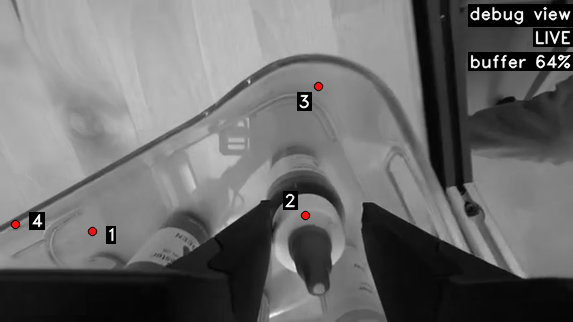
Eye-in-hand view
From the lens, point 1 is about 8 inches away.
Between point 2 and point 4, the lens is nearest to point 2.
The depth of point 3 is 7 inches.
